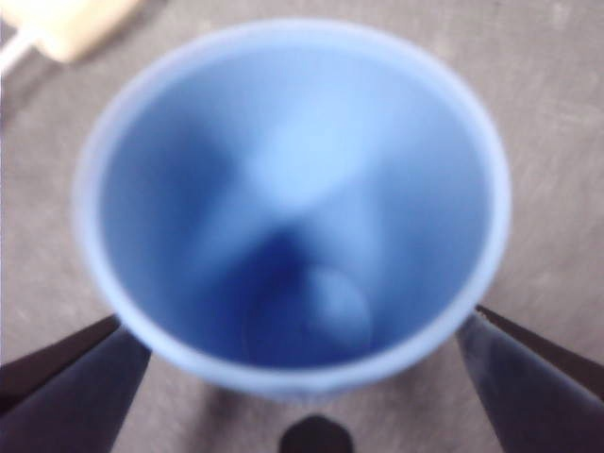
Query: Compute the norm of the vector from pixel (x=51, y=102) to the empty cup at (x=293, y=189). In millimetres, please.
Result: 194 millimeters
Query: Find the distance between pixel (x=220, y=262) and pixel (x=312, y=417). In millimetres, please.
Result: 73 millimeters
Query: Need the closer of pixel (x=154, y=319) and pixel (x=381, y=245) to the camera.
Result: pixel (x=154, y=319)
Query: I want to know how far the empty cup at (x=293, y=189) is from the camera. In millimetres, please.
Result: 139 millimeters
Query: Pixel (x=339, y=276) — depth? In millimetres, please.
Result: 176 millimeters
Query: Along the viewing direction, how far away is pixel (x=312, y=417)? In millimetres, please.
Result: 164 millimeters
